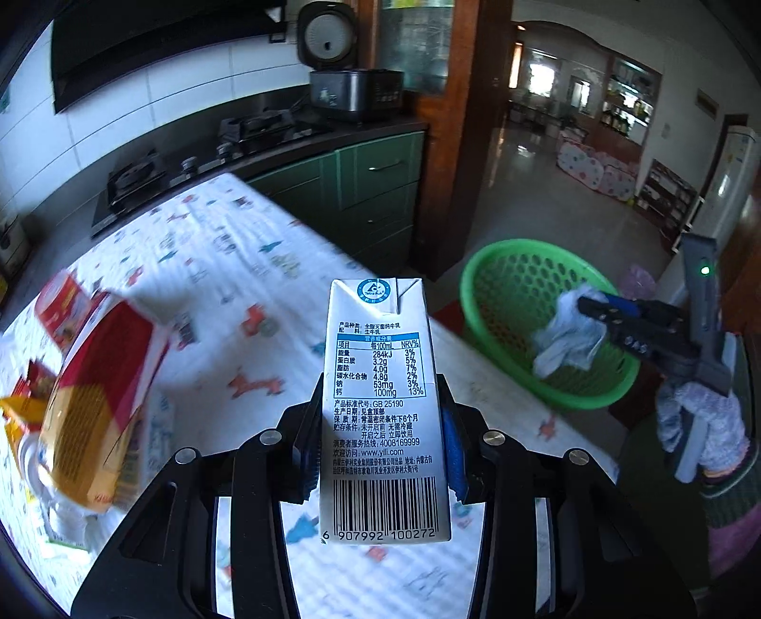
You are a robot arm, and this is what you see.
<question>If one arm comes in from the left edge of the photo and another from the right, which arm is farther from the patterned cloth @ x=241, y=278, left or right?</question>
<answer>right</answer>
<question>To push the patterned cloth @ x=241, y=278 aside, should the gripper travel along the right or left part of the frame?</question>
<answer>left</answer>
